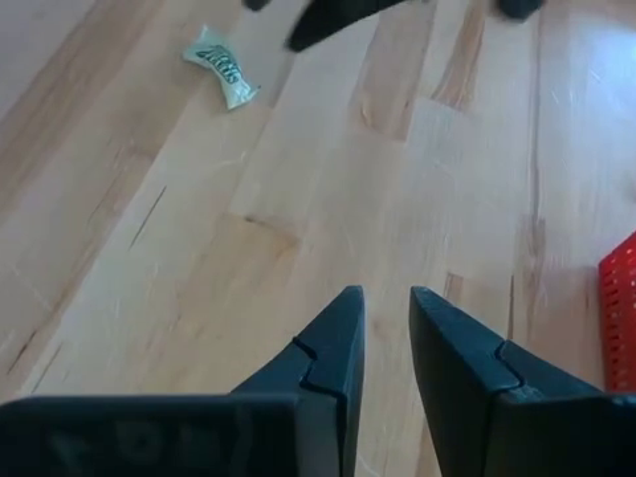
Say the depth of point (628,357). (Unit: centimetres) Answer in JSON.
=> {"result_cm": 23.0}
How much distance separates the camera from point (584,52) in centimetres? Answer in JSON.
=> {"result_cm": 37.3}
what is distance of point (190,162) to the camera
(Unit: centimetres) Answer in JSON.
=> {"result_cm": 24.4}
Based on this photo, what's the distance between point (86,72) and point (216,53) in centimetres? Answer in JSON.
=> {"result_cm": 7.3}
